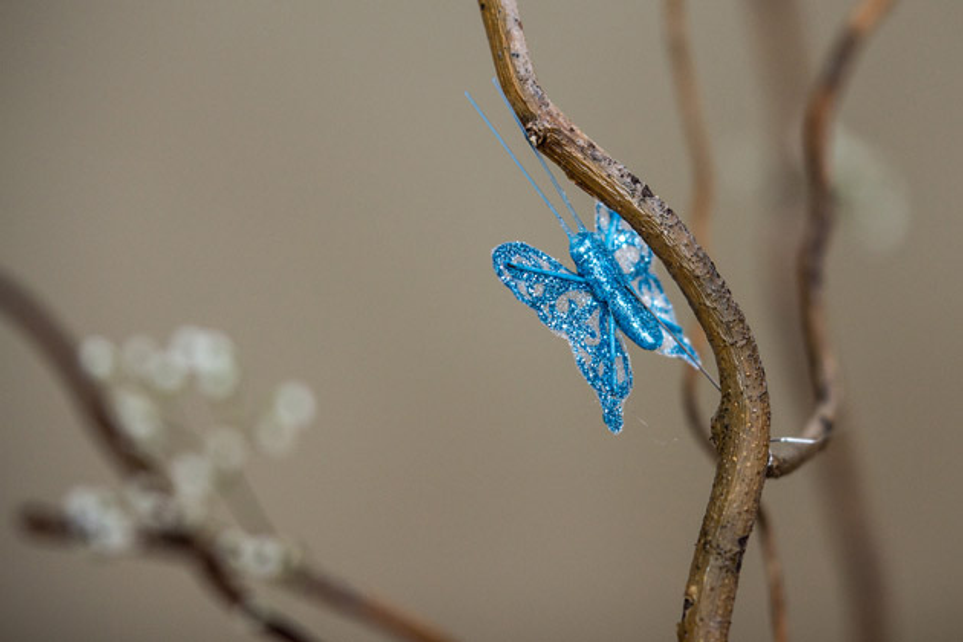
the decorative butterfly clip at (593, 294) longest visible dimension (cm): 6.1
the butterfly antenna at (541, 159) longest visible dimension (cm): 3.0
